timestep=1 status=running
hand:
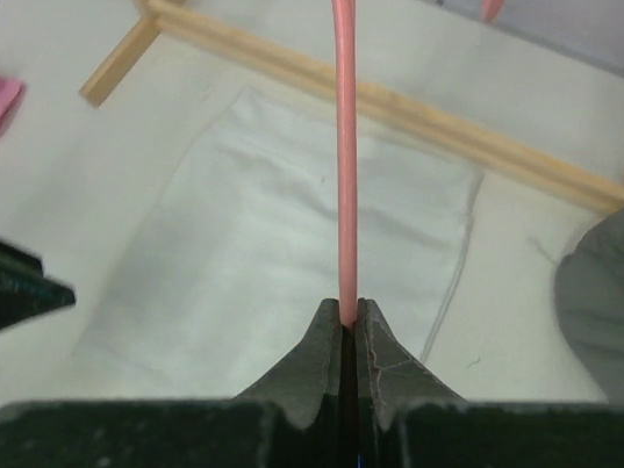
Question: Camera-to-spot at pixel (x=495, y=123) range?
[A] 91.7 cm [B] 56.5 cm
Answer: B

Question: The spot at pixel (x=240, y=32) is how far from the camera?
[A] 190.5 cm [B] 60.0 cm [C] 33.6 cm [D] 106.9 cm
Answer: B

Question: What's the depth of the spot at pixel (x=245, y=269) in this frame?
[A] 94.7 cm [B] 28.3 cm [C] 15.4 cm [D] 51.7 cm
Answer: D

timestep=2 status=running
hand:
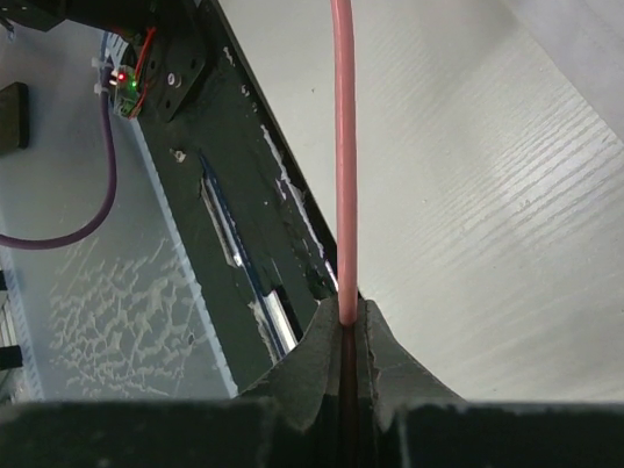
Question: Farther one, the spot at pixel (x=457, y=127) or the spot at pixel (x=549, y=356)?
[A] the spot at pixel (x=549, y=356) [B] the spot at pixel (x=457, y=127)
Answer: B

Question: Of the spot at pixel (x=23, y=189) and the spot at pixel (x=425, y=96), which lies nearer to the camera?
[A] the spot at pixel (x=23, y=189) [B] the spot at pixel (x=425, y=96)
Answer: B

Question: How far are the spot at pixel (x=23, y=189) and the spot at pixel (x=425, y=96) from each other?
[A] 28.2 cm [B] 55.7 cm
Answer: B

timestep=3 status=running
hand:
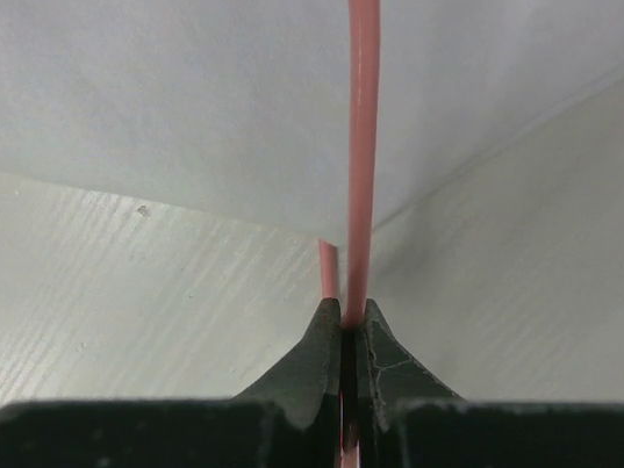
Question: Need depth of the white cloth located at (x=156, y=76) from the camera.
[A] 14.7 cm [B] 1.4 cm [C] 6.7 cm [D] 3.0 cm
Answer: A

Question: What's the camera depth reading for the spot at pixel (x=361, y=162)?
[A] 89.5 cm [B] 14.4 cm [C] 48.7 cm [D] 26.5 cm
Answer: B

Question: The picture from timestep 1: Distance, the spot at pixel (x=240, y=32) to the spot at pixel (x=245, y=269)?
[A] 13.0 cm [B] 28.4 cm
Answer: B

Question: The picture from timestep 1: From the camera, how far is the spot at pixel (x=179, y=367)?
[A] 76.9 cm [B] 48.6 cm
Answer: B

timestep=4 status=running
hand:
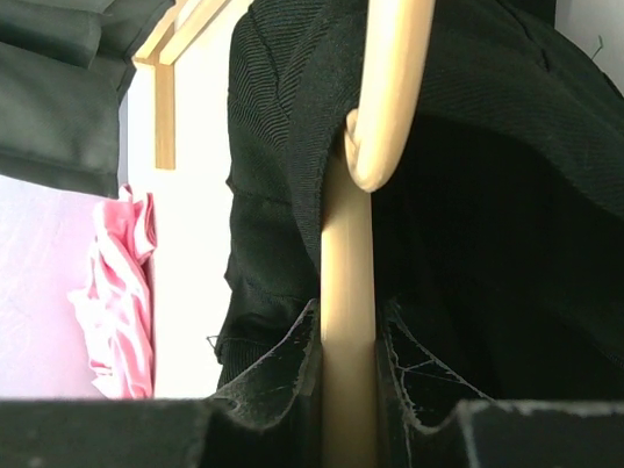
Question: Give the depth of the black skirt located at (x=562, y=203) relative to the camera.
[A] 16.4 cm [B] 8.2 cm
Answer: A

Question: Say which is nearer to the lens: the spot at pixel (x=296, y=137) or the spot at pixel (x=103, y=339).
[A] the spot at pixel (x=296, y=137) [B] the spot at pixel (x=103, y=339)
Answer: A

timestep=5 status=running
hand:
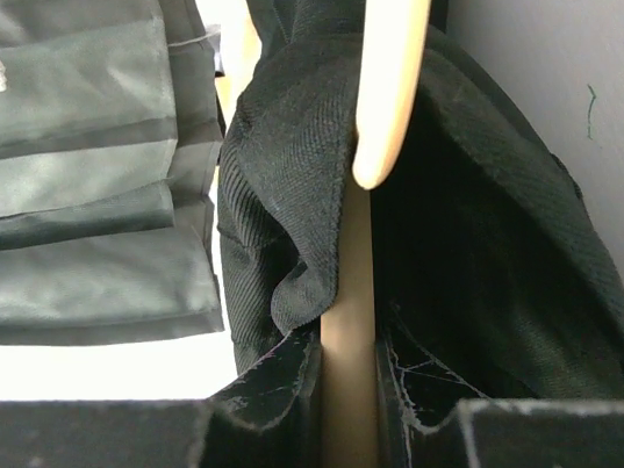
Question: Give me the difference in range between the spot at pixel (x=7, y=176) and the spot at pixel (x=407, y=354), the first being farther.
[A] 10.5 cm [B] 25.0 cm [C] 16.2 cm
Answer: B

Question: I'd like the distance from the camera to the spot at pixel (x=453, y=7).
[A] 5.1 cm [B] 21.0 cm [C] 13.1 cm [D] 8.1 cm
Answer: B

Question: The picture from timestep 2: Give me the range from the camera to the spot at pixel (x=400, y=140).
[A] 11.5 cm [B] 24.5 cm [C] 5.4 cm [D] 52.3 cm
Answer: B

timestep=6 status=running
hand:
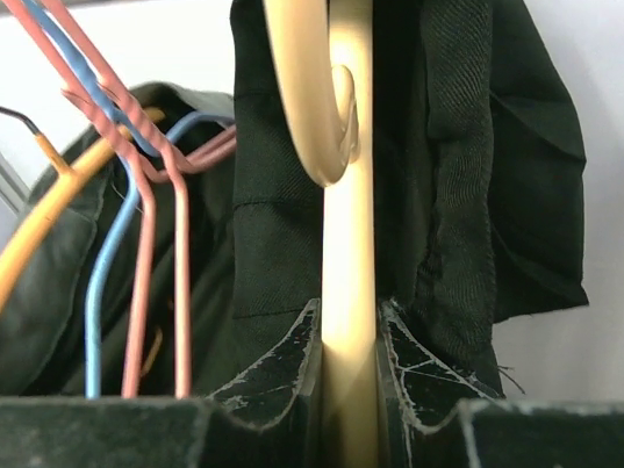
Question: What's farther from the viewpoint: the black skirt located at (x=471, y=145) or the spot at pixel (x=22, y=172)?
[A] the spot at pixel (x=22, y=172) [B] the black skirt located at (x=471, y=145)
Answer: A

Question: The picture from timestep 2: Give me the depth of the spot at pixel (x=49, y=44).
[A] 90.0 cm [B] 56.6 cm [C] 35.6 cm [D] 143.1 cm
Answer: B

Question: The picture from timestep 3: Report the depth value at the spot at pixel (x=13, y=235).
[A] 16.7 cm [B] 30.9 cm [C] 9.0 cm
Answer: A

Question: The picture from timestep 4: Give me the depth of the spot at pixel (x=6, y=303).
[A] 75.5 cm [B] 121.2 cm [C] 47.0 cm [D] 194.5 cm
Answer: A

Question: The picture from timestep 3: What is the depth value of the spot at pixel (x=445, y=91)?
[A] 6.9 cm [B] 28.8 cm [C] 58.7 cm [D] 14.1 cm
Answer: D

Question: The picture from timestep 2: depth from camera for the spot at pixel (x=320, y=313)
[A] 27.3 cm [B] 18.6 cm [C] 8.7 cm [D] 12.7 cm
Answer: D

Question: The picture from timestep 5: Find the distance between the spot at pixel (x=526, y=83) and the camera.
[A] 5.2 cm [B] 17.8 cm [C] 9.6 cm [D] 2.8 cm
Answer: B

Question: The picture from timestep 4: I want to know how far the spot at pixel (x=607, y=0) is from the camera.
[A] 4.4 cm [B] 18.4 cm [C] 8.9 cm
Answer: B

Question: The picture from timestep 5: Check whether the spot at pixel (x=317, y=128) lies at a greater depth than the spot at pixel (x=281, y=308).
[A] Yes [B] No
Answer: B

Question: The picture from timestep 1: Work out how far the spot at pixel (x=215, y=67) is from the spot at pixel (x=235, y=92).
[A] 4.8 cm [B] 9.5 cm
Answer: A

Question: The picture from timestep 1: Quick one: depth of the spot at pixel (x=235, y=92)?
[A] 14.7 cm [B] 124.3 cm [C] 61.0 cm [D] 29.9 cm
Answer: C

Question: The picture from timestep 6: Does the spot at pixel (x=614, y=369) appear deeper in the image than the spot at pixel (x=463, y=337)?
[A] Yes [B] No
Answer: A

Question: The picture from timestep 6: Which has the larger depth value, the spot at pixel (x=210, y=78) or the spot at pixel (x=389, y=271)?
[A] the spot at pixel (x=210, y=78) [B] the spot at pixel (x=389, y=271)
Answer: A

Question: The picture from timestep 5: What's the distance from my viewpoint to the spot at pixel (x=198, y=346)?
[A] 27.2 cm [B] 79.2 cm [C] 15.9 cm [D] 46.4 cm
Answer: D

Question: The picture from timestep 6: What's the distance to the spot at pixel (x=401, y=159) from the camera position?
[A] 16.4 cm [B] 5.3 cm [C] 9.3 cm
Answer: A

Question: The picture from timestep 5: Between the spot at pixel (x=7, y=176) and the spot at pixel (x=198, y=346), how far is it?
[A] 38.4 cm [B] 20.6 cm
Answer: B

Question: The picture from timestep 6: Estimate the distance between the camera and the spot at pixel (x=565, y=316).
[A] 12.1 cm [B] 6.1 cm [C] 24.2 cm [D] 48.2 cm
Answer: D

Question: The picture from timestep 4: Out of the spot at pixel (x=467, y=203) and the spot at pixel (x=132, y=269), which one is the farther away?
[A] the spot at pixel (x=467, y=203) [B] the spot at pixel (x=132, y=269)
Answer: B

